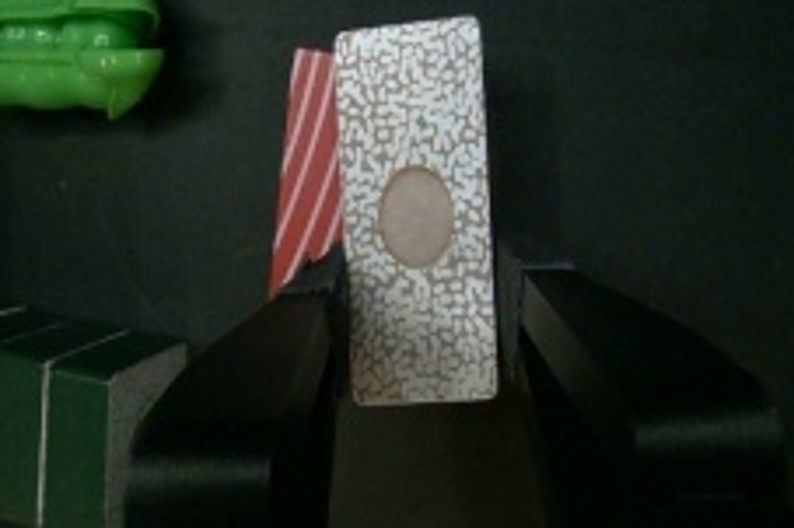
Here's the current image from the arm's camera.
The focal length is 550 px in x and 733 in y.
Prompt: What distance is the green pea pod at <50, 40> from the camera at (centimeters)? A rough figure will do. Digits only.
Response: 17

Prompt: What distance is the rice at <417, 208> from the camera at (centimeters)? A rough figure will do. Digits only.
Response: 13

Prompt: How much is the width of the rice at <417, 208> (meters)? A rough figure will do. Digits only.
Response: 0.03

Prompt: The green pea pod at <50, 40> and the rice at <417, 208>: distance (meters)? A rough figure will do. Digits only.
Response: 0.13

